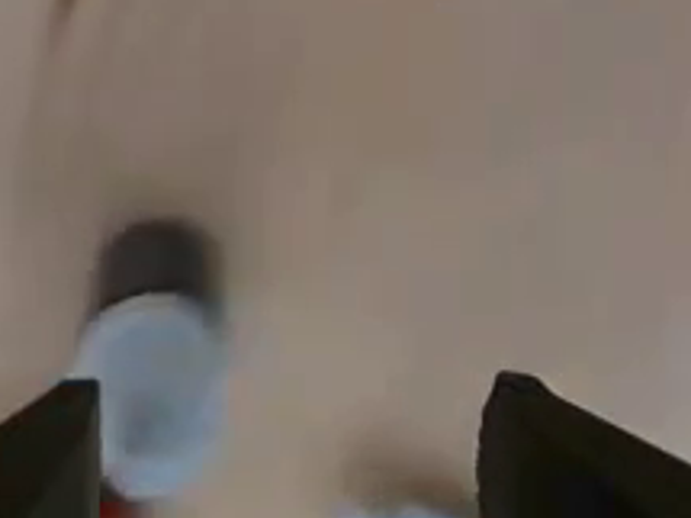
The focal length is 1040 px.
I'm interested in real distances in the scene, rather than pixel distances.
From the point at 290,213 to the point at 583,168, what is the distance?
0.041 meters

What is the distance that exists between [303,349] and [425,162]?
3.3cm

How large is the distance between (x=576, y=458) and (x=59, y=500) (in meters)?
0.043

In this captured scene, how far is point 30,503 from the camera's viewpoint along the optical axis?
0.078 m

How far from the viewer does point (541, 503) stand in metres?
0.083

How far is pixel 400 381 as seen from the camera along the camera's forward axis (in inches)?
6.41

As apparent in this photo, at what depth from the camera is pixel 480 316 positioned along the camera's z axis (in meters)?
0.160

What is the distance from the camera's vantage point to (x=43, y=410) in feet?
0.302

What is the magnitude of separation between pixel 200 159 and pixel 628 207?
0.201 ft

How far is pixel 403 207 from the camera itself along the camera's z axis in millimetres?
151

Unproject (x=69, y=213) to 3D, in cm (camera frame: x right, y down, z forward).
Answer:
(-3.9, -0.6, 14.3)

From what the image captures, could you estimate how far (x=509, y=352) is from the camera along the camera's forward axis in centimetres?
16.4

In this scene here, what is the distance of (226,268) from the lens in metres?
0.150

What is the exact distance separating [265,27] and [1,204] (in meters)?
0.044

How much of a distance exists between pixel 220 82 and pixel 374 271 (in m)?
0.036

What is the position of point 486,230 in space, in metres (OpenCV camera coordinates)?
(0.019, -0.004, 0.155)

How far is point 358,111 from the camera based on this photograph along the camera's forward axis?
14.4cm

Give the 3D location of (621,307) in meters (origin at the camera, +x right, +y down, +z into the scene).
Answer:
(0.040, 0.007, 0.163)
